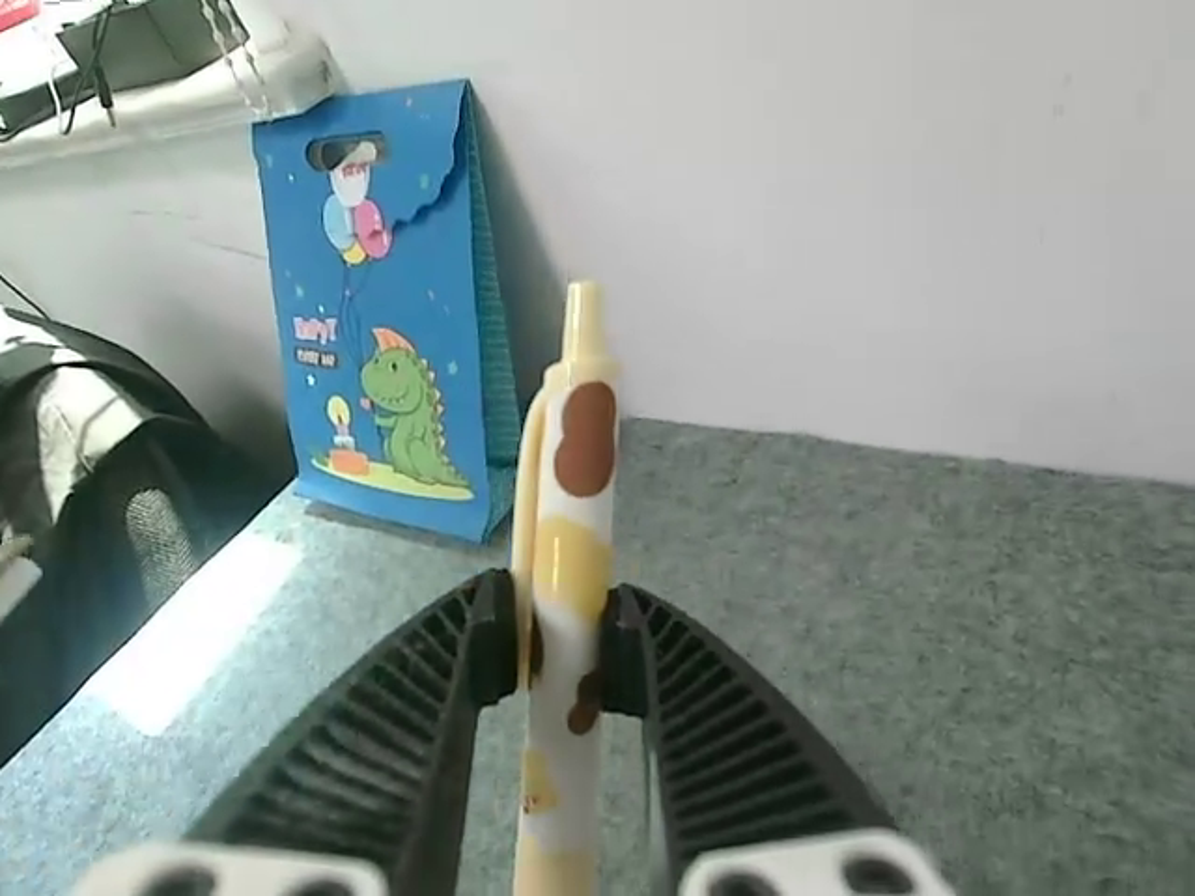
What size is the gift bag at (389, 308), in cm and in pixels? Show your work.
True size ≈ 26.1 cm
Endpoints: (364, 97), (416, 525)
Size in the image = sqrt((416 - 364)^2 + (525 - 97)^2) = 431 px
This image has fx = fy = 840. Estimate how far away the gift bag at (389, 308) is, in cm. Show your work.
Distance from the camera = focal length * true size / size in the image = 840 * 26.1 / 431 = 50.9 cm
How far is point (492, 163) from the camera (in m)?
0.49
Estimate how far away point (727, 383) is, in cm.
50.9
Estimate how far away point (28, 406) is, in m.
0.72
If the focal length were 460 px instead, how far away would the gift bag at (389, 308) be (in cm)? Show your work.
Distance from the camera = focal length * true size / size in the image = 460 * 26.1 / 431 = 27.9 cm
